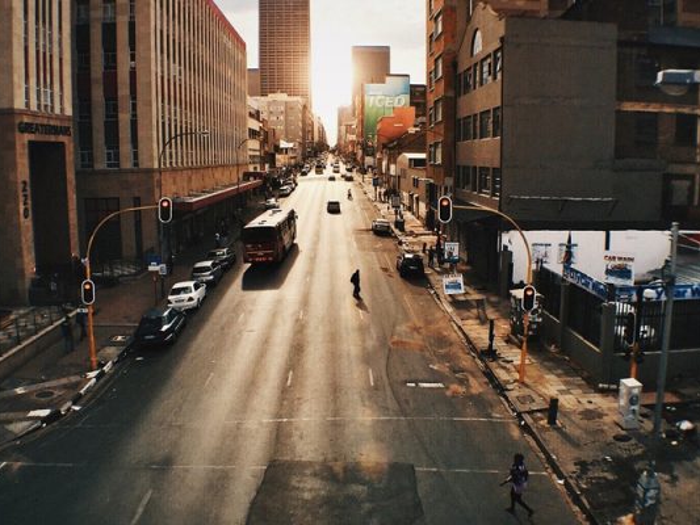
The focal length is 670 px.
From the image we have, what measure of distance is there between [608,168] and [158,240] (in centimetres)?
3493

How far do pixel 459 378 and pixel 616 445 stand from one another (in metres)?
7.75

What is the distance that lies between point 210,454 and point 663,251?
32.6 metres

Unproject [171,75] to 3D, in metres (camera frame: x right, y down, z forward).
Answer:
(-16.19, -16.95, 60.67)

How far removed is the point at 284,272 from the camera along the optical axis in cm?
5032

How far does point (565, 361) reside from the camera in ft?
95.3

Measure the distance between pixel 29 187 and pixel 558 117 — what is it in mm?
32817

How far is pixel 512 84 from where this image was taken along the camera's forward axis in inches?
1599

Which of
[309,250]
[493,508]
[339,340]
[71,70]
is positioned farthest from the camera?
[309,250]

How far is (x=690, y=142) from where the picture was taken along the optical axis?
4329 centimetres

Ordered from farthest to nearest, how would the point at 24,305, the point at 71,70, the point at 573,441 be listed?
1. the point at 71,70
2. the point at 24,305
3. the point at 573,441

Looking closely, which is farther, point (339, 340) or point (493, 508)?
point (339, 340)

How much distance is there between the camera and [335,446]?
20.6 metres

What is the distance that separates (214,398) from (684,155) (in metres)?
34.5

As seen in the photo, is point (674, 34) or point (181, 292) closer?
point (181, 292)

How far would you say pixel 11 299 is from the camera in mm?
40518

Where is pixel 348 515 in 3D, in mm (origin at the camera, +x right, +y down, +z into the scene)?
(-34, 6263, 16577)

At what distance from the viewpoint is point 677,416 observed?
2316 cm

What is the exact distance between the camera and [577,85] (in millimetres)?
40802

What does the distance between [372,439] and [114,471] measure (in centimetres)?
773

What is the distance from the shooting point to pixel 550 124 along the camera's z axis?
1613 inches

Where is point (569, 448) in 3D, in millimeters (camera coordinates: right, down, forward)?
(6781, 5750, 20696)

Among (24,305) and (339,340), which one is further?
(24,305)
